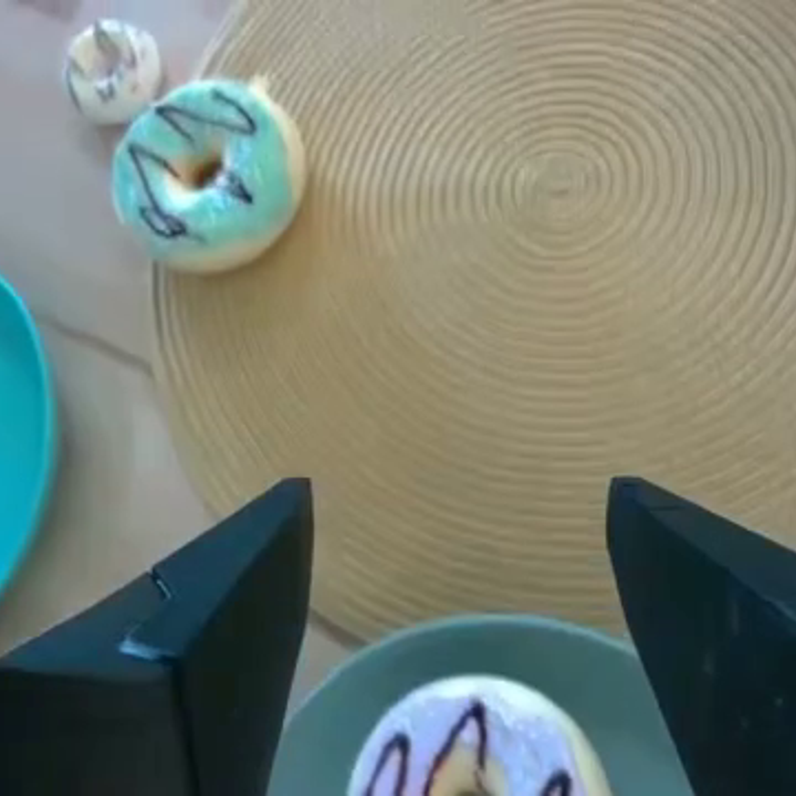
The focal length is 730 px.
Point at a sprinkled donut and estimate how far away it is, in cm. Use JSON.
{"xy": [206, 169], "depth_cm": 29.8}
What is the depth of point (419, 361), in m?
0.278
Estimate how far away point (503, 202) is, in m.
0.282
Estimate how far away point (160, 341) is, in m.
0.311
